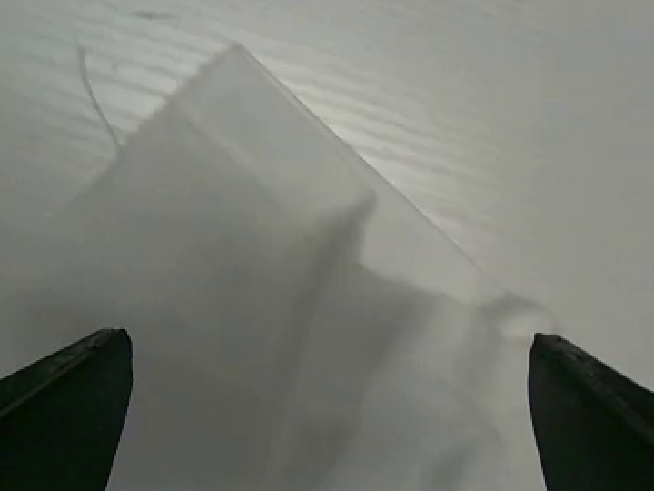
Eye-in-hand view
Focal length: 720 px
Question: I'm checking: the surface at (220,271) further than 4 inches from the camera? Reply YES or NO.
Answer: YES

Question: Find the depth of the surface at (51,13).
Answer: 8.5 inches

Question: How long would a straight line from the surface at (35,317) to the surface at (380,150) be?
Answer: 4.8 inches

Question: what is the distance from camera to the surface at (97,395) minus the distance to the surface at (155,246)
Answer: -3.7 inches

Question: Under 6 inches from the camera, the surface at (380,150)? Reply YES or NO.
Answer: NO

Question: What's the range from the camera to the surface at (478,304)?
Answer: 9.7 inches

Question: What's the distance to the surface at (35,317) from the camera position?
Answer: 8.8 inches

